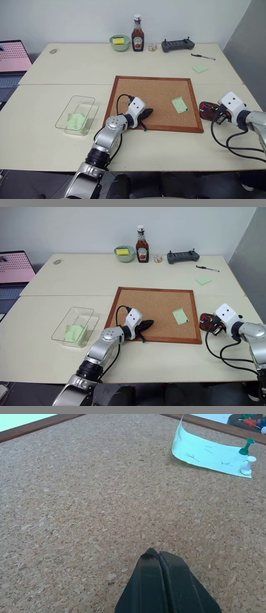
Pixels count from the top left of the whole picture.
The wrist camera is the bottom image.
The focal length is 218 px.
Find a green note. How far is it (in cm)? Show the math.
Pixel: (210, 449)
Endpoints: (174, 437), (241, 467)
Size in pixels = √((241 - 174)² + (467 - 437)²) = 73 px
Physical size ≈ 6.4 cm
Distance = focal length · physical size / size in pixels = 218 · 6.4 / 73 = 19.1 cm
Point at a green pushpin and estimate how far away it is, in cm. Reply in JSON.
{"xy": [247, 444], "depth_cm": 18.3}
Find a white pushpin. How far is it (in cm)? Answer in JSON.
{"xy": [247, 465], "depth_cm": 17.0}
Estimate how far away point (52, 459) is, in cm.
17.5
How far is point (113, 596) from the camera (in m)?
0.10
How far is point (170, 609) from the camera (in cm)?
6.3
